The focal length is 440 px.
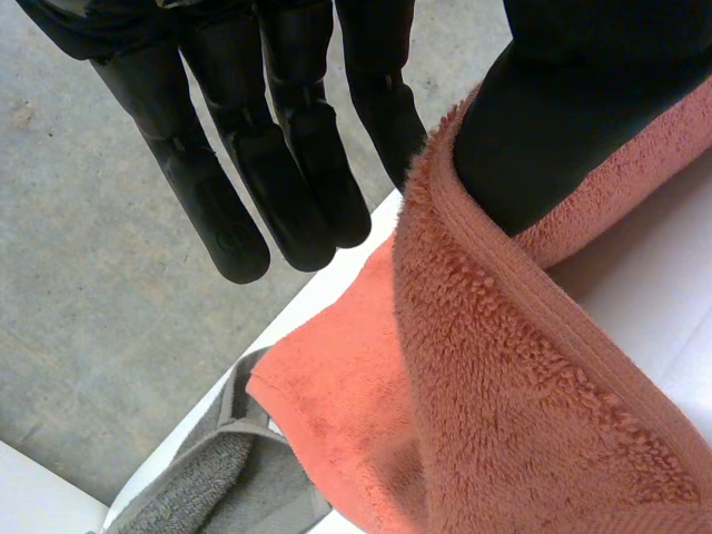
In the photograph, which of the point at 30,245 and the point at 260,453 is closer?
the point at 260,453

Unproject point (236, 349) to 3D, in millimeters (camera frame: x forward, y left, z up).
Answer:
(637, 176, -115)

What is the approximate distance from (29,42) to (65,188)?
7.01 inches

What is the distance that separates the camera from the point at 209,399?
59.5 centimetres

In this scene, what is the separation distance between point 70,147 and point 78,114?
4.4 cm

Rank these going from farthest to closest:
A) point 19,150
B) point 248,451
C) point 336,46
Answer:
point 336,46 > point 19,150 > point 248,451

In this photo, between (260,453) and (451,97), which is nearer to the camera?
(260,453)

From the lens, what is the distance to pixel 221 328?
0.628 m

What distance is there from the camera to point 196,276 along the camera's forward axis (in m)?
0.612

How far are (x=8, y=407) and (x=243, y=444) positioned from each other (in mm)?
458

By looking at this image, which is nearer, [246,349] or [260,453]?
[260,453]

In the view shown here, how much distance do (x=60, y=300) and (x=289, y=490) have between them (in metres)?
0.468

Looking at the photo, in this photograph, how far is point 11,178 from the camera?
535 millimetres

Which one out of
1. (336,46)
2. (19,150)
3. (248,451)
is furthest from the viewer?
(336,46)

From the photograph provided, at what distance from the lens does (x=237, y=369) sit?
41.8 centimetres

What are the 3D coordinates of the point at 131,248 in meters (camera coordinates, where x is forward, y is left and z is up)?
(0.583, 0.302, 0.030)

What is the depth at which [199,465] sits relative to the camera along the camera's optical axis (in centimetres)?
27.3

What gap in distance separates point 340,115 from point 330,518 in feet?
1.874

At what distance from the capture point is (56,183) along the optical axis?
21.66 inches

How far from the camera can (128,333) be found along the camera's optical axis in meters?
0.590

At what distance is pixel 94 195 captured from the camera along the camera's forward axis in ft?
1.853

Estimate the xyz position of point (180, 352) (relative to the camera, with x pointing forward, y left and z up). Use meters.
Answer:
(0.613, 0.248, -0.114)

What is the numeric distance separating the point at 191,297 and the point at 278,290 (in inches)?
4.80
